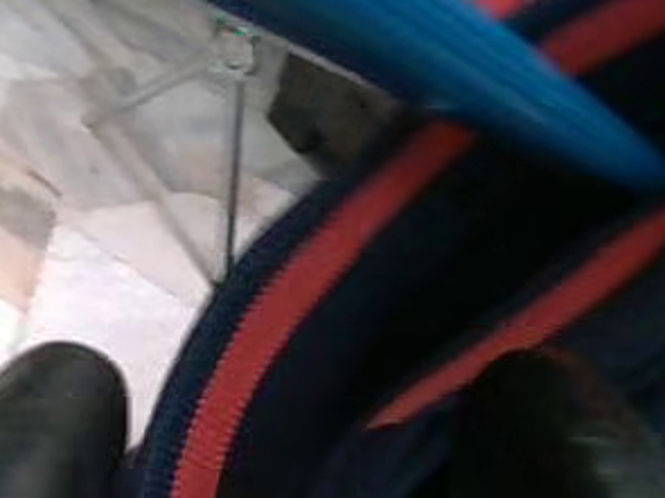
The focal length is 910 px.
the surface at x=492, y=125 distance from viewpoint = 3 inches.
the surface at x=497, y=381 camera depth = 3 inches.
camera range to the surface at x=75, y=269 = 48 inches.
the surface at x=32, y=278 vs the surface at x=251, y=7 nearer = The surface at x=251, y=7.
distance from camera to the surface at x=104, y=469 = 3 inches.
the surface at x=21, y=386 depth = 3 inches.
